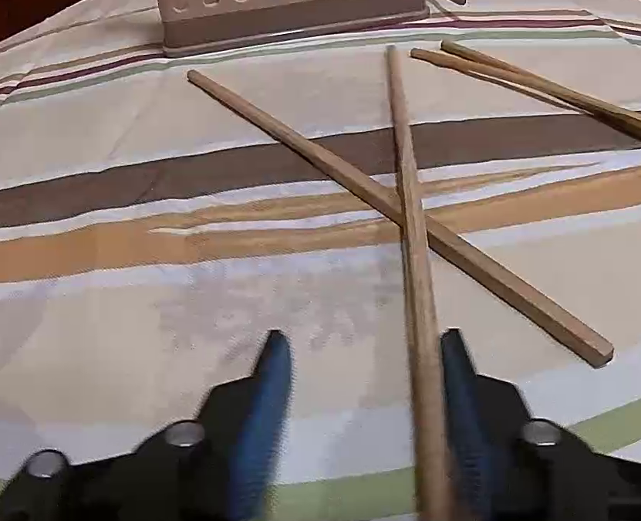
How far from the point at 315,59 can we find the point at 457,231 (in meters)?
0.15

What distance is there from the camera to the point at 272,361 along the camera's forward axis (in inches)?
4.31

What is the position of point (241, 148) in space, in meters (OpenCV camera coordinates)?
(-0.034, -0.048, 0.200)

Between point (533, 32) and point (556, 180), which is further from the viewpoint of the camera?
point (533, 32)

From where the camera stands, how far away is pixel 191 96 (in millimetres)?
236

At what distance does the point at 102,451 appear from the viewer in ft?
0.38

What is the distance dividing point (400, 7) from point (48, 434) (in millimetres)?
306

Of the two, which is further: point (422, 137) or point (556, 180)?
point (422, 137)

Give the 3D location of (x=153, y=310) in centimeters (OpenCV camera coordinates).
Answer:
(-5.4, 1.7, 14.6)

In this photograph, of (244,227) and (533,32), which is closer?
(244,227)

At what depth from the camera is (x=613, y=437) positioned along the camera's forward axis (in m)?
0.10

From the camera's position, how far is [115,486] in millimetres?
72

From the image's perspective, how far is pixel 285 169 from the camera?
18.8 centimetres

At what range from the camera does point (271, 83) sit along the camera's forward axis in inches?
9.31

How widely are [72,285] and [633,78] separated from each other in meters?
0.31

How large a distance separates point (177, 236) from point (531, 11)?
0.999 ft

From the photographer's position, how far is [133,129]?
0.22 metres

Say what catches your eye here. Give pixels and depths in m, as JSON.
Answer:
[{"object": "chopstick", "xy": [411, 237], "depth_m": 0.155}]
